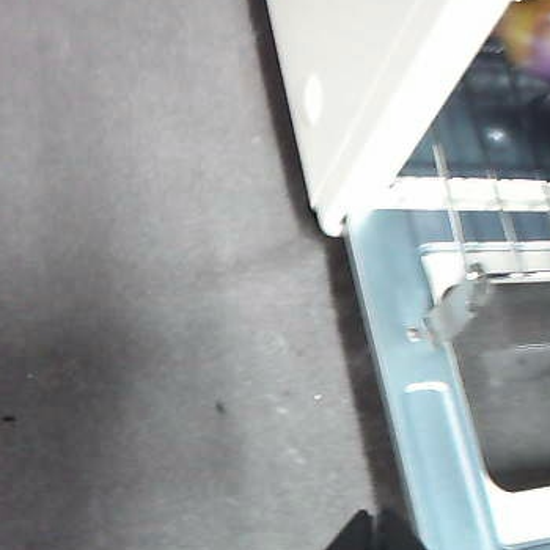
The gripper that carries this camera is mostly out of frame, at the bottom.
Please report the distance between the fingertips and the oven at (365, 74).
about 17.5 centimeters

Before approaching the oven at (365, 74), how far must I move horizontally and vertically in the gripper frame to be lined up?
left by 0.5 centimeters, up by 7.6 centimeters

